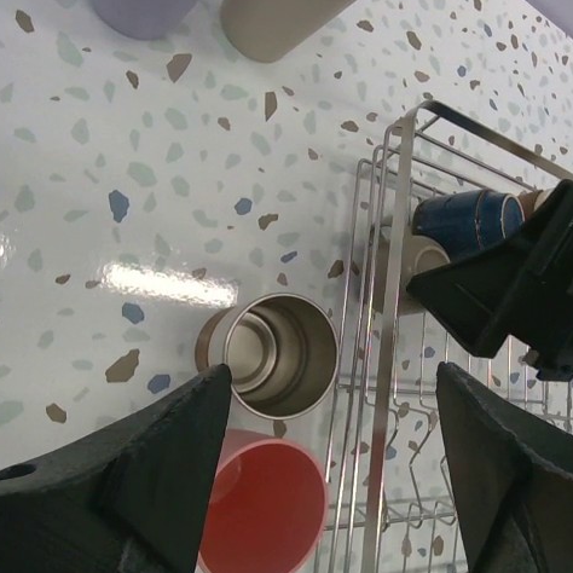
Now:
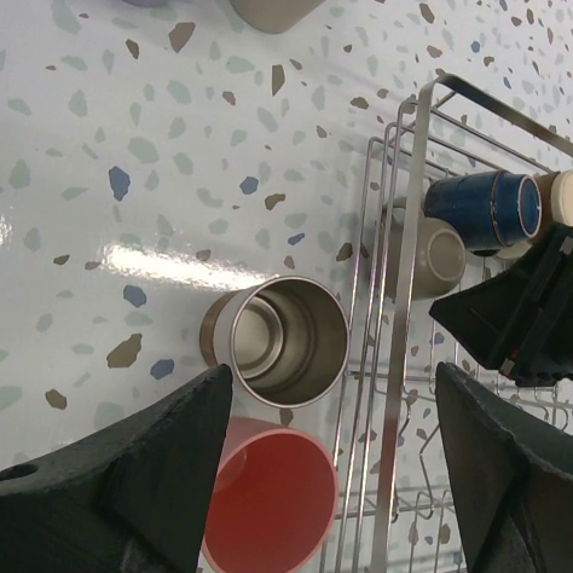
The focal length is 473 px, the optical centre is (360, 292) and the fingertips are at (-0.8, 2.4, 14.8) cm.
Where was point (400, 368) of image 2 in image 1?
[388, 379]
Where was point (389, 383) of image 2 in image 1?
[377, 395]
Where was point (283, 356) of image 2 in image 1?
[276, 370]
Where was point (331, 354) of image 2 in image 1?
[322, 367]
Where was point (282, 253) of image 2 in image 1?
[275, 270]
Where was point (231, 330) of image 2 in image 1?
[225, 345]
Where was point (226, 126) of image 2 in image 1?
[221, 150]
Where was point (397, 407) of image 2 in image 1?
[385, 419]
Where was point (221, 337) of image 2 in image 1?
[215, 352]
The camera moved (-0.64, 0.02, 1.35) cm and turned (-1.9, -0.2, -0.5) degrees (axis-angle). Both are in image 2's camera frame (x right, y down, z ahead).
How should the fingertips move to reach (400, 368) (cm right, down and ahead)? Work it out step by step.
Same point in image 1: (388, 379)
Lens distortion: small, but the shift is too small to rely on once the turn is undone
Depth by eye ≈ 28.8 cm
Right of the camera = (x - centre x) · depth / focal length = (400 - 360) · 28.8 / 473 = 2.4 cm
Down from the camera = (y - centre y) · depth / focal length = (368 - 292) · 28.8 / 473 = 4.6 cm
Offset = (right, down, depth) - fingertips = (2.4, 4.6, 28.8) - (-0.8, 2.4, 14.8) = (3.2, 2.2, 14.0) cm
Between the fingers? no
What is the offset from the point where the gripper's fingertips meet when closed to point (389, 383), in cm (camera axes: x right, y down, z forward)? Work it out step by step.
Same point in image 1: (377, 395)
Lens distortion: small
With the camera's turn undone = (377, 395) rotated by (1.9, 0.2, 0.5) degrees = (378, 379)
Shift in x = 378 - 389 = -11 px
Pixels from centre = 378 - 360 = 18 px
Depth = (focal length · move right - pixels from centre · move ahead) / shift = (473 · (-0.64) - 18 · 1.35) / (-11) = (-302.72 - 24.3) / (-11) = -327.02 / (-11) = 29.7 cm
Right of the camera = (x - centre x) · depth / focal length = (389 - 360) · 29.7 / 473 = 1.8 cm
Down from the camera = (y - centre y) · depth / focal length = (383 - 292) · 29.7 / 473 = 5.7 cm
Offset = (right, down, depth) - fingertips = (1.8, 5.7, 29.7) - (-0.8, 2.4, 14.8) = (2.6, 3.3, 14.9) cm
Between the fingers? no
